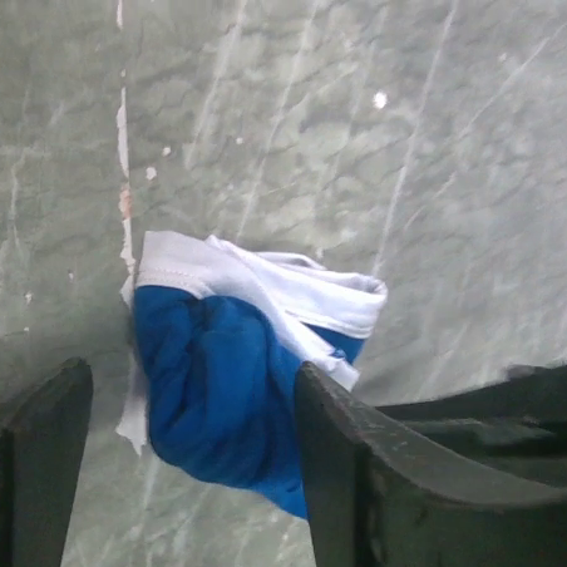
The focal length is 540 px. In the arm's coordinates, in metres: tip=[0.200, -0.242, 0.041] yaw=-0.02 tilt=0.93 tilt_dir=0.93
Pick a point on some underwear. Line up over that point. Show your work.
Underwear: pixel (230, 376)
Spot straight below the gripper: (190, 367)
Gap right in the picture ≈ 0.007 m
Gap up in the picture ≈ -0.002 m
Picture right, in the arm's axes = (cos(yaw), sin(yaw)) = (cos(-0.02), sin(-0.02)) = (1.000, -0.020)
Picture up, in the arm's axes = (-sin(yaw), cos(yaw)) = (0.020, 1.000)
Move = gap right × picture right + gap up × picture up = 0.007 × (1.000, -0.020) + (-0.002) × (0.020, 1.000) = (0.007, -0.002) m
Target = tip + move = (0.200, -0.242) + (0.007, -0.002) = (0.207, -0.244) m
Distance to move = √(0.007² + (-0.002)²) = 0.007 m
Lined up already (within 0.02 m)? 0.007 < 0.02, so yes
